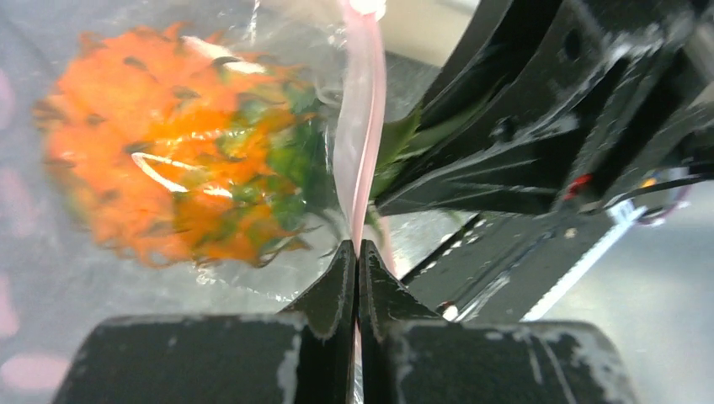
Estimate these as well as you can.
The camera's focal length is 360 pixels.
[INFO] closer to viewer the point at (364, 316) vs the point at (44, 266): The point at (364, 316)
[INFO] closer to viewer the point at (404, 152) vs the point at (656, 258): The point at (404, 152)
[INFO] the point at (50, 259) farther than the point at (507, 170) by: 10.3cm
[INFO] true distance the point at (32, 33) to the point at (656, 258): 64.0cm
